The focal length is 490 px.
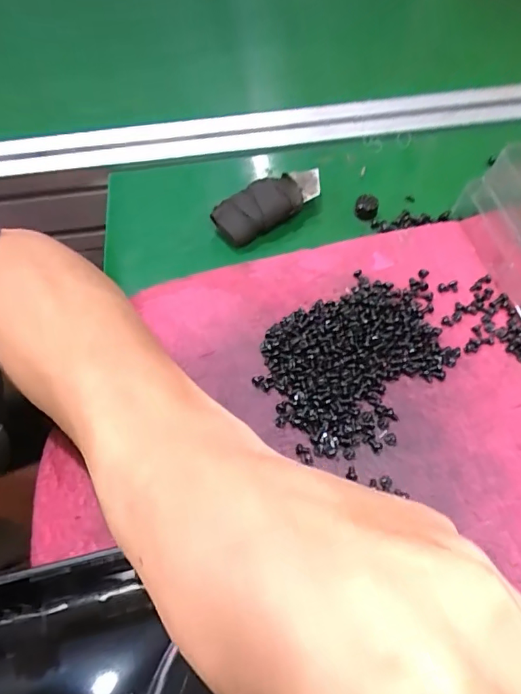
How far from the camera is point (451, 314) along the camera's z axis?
261mm

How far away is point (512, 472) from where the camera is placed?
219 millimetres

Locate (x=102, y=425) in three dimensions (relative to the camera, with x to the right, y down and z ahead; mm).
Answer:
(-52, 26, 159)

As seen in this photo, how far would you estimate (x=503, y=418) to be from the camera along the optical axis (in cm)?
23.1

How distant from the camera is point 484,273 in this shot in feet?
0.901

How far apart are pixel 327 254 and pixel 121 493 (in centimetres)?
18.9

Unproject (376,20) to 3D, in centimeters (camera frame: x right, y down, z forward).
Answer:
(25.5, -71.5, 107.1)

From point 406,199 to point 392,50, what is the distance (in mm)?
1030

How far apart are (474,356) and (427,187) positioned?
129mm

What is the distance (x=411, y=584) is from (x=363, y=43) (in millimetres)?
1329

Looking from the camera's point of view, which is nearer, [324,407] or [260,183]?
[324,407]

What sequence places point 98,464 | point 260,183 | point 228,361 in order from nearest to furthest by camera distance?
point 98,464 → point 228,361 → point 260,183

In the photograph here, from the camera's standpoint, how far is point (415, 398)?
239mm

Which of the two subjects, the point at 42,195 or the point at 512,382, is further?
the point at 42,195

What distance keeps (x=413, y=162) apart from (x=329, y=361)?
0.170 metres

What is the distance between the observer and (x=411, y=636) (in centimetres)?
9.2

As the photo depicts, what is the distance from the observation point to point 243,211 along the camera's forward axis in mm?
299

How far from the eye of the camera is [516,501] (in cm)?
21.2

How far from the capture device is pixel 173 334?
0.260m

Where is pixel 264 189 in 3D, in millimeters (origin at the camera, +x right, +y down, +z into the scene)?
(2, -98, 304)

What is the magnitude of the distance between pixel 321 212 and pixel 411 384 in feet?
0.433

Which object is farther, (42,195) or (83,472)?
(42,195)

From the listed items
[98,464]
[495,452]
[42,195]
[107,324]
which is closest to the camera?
[98,464]
